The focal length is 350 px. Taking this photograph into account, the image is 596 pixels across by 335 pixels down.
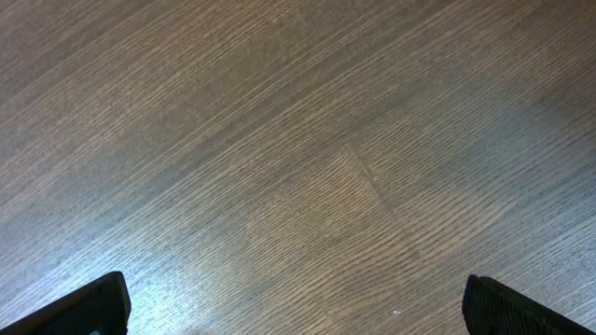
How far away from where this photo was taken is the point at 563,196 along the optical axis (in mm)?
233

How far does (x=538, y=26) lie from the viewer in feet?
0.79

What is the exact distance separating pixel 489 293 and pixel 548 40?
23.6 cm

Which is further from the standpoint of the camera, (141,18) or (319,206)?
(141,18)

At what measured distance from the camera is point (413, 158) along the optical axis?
0.803ft

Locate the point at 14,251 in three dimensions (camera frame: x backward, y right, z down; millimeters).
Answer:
(-274, -220, 65)

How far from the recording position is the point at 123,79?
0.892 feet

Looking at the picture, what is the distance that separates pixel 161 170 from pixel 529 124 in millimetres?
267

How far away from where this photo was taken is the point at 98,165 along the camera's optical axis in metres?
0.27

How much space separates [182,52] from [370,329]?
0.24 meters

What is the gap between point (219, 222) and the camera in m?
0.26

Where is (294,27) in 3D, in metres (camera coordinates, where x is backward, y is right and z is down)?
(-0.260, -0.002, -0.105)

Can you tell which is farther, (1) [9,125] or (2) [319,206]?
(1) [9,125]

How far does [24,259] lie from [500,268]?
351 millimetres

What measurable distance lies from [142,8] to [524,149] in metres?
0.30

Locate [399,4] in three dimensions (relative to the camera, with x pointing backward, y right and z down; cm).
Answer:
(-25.2, 7.4, -12.0)

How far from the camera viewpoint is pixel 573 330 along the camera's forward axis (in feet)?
0.21

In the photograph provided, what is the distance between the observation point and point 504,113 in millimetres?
240

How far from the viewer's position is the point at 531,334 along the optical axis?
0.07m

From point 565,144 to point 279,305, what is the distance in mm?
228

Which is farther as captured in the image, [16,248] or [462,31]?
[16,248]
